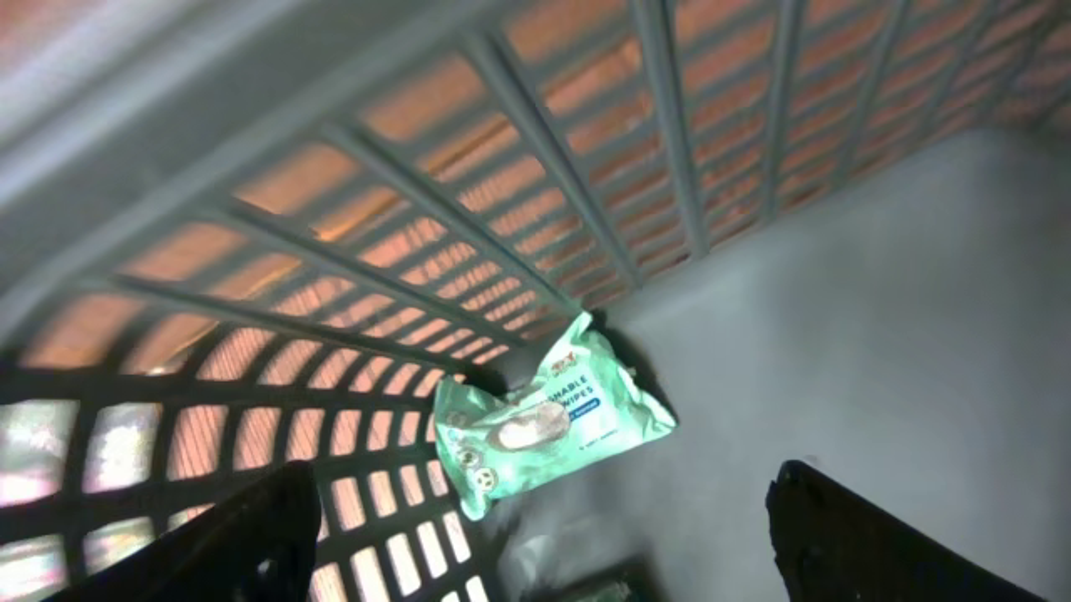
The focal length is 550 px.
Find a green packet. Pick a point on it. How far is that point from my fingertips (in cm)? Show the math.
Where the fingertips would meet: at (534, 494), depth: about 9.5 cm
Green packet: at (519, 440), depth: about 27.8 cm
Forward = object depth - fingertip depth = 27.8 - 9.5 = 18.3 cm
Right of the fingertips: about -0.9 cm
Down from the fingertips: about 3.7 cm
Distance = sqrt(forward^2 + right^2 + down^2) = sqrt(18.3^2 + (-0.9)^2 + 3.7^2) = 18.7 cm
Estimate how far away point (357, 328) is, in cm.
20.7
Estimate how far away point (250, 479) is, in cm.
19.5
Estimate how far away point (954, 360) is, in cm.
25.4
